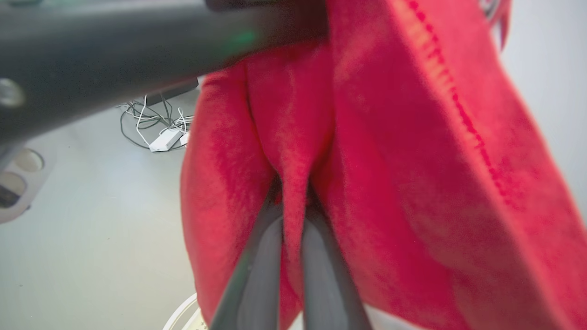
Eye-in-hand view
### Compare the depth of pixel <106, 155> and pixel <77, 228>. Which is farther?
pixel <106, 155>

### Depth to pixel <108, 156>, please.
108.9 centimeters

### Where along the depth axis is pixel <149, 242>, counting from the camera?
67.0 centimeters

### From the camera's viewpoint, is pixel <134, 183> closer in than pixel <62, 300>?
no

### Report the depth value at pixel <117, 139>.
122.5 centimeters

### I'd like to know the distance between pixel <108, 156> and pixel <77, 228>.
48.8 centimeters

